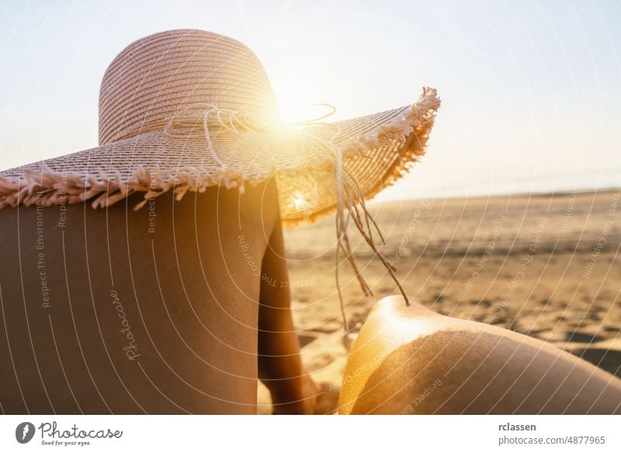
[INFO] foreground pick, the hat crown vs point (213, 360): point (213, 360)
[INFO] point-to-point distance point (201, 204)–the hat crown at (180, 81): 18.2 cm
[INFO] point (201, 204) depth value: 33.5 cm
